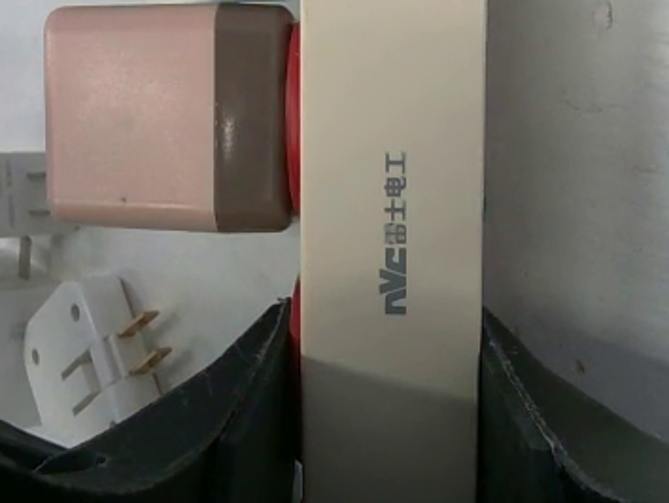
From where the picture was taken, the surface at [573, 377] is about 0.141 meters away.
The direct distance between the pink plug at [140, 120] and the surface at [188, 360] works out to 0.115 meters.
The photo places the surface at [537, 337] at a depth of 0.146 meters.
